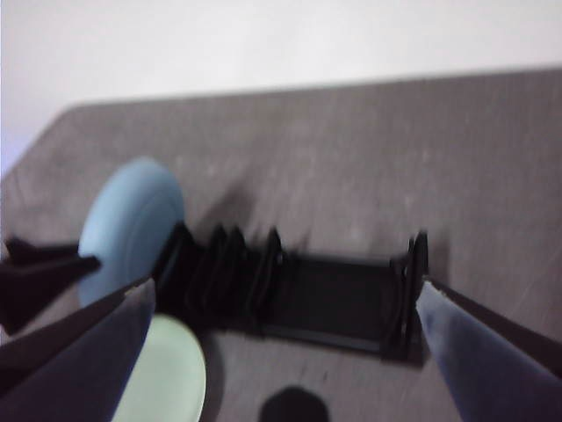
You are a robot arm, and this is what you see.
I want to touch the rack @ (334, 303). How should I move, in my own frame? -> 6 centimetres right, 20 centimetres down, 28 centimetres forward
